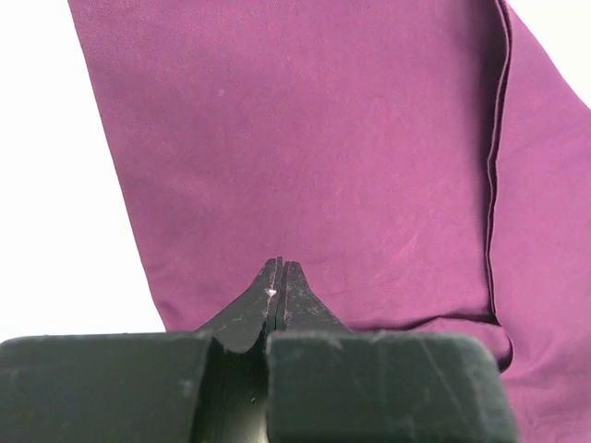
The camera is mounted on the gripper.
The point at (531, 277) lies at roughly 10.7 inches from the camera.
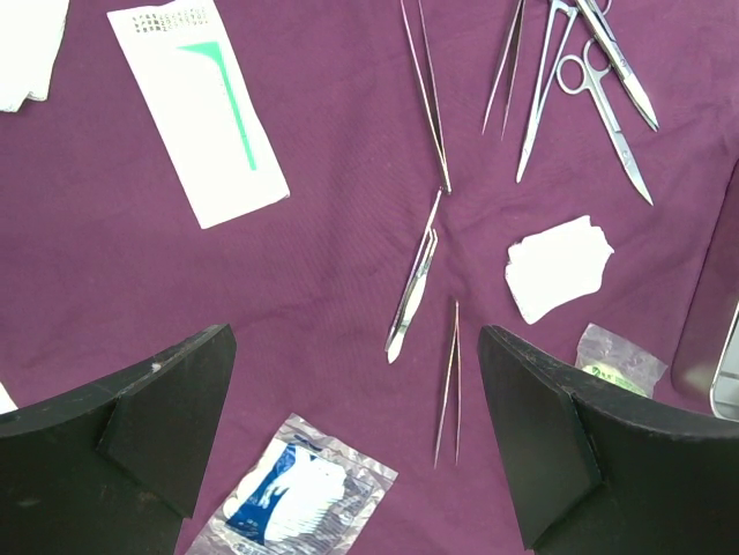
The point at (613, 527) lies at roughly 2.8 inches from the camera.
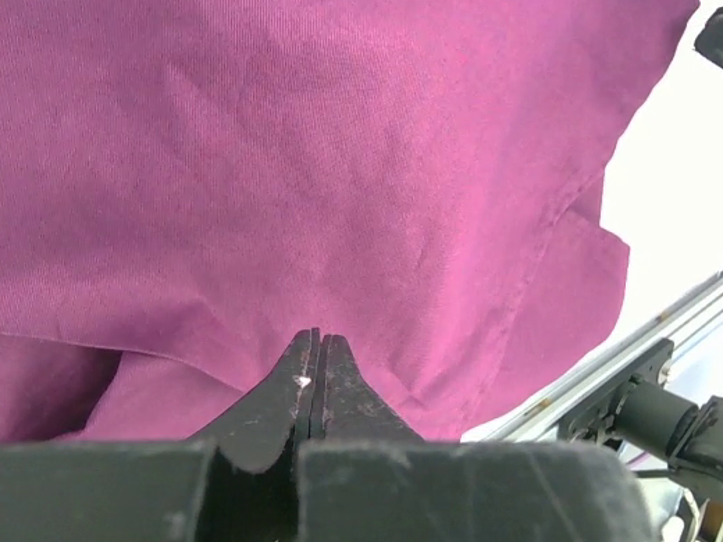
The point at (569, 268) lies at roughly 11.6 inches from the camera.
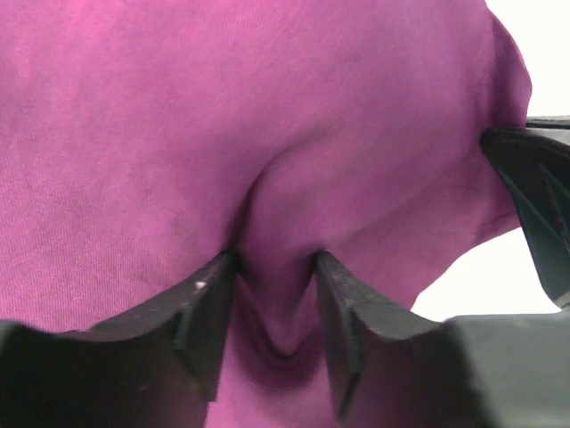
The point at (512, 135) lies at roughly 5.5 inches from the camera.
